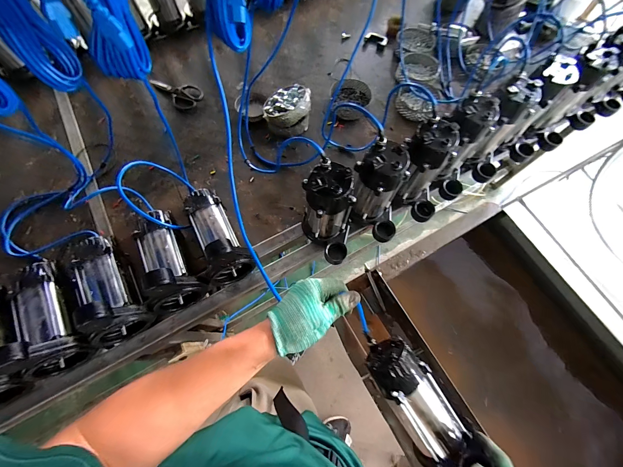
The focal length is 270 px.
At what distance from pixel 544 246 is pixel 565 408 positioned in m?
1.025

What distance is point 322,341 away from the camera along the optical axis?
1.342 metres

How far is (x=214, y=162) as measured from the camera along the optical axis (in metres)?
0.803

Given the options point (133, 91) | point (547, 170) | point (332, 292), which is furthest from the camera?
point (547, 170)

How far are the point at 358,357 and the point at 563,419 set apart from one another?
0.603m

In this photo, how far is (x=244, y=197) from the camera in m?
0.751

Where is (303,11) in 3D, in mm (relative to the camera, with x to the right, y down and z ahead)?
(-32, -881, 1059)

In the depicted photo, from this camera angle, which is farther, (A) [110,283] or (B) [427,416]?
(A) [110,283]

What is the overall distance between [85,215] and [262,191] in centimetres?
48.1

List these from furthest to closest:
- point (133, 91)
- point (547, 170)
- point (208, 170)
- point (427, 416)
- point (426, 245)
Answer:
point (547, 170), point (133, 91), point (208, 170), point (426, 245), point (427, 416)

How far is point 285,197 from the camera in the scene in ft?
2.503

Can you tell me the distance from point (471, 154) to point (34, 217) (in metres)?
1.205

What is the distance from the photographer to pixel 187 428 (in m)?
0.313

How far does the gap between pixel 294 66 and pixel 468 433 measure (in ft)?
3.653

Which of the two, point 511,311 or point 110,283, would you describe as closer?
point 110,283

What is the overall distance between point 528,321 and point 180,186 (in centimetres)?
110.7

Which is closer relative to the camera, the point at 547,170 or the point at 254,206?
the point at 254,206

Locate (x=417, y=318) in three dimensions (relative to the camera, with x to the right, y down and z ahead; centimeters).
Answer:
(30.4, 24.4, 76.5)

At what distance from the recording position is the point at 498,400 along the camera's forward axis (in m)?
0.745

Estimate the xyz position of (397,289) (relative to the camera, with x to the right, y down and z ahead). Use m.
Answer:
(0.260, 0.168, 0.809)

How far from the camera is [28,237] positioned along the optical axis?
69.7cm

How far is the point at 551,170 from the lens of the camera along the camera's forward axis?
1640 millimetres

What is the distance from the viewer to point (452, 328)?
0.793 metres
